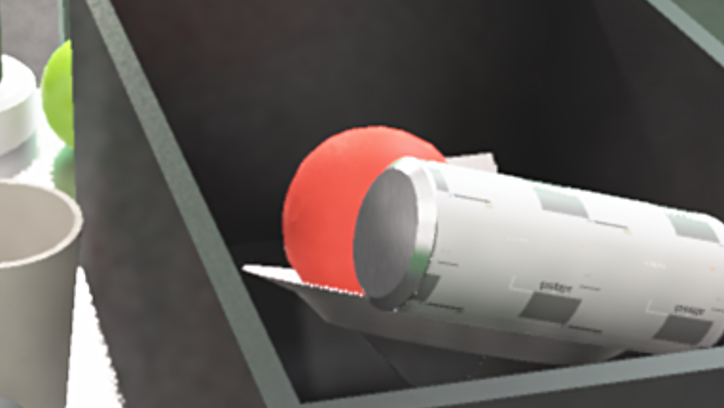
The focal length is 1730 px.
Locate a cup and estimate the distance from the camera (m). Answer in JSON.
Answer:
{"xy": [10, 298], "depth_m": 0.694}

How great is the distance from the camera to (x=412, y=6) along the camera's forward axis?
0.884m

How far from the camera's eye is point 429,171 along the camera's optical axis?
584 mm

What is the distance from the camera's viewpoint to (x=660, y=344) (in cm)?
63.1

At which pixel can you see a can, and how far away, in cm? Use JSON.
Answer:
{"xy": [543, 260], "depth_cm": 59.1}

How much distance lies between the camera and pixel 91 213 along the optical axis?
32.99 inches

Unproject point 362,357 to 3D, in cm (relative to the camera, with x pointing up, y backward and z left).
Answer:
(-7.3, -82.4, 0.0)

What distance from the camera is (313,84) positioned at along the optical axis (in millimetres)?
888

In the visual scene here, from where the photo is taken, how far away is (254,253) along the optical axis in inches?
36.04

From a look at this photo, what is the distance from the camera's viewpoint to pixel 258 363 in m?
0.541

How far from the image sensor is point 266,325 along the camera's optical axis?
84.3cm
